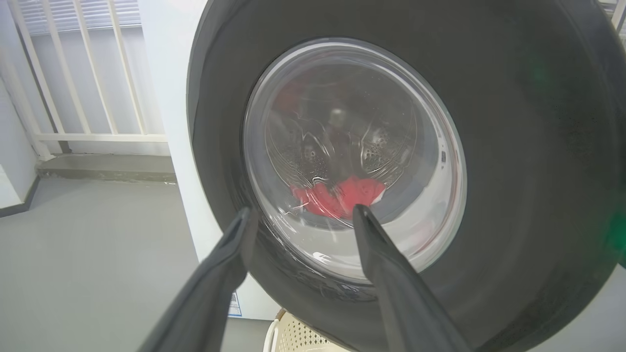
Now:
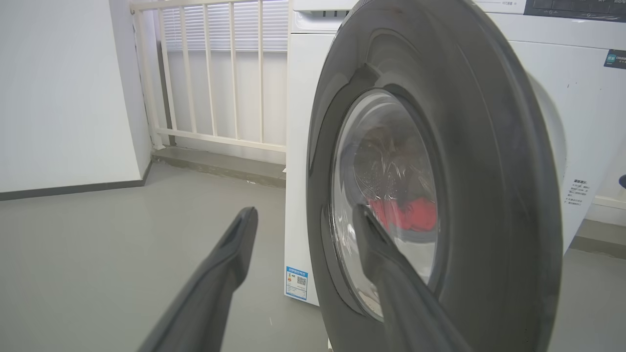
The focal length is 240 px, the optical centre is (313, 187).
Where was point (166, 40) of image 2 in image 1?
[25, 22]
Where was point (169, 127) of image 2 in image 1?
[54, 131]
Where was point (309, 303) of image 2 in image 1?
[245, 318]
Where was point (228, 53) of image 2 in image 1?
[110, 30]
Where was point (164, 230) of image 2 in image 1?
[56, 264]
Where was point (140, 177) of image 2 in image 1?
[19, 200]
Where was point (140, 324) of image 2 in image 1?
out of view
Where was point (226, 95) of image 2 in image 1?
[119, 82]
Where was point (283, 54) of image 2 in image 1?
hidden
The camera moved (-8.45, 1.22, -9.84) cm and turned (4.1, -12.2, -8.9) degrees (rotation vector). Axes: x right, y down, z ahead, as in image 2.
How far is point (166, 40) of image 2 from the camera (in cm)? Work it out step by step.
Same point in image 1: (25, 22)
Lens distortion: too large to triangulate
Depth by eye ≈ 149.7 cm
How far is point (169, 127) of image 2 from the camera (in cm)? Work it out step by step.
Same point in image 1: (54, 131)
Lens distortion: too large to triangulate
Depth by eye ≈ 175.4 cm
